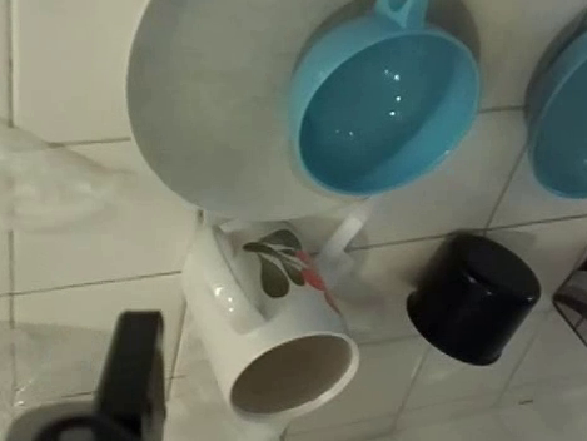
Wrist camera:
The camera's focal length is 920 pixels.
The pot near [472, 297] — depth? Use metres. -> 0.606
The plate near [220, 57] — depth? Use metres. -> 0.473
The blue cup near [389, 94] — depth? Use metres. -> 0.498
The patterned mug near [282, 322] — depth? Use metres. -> 0.501
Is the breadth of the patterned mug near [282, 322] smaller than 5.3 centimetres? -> no
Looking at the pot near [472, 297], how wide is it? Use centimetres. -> 7.6
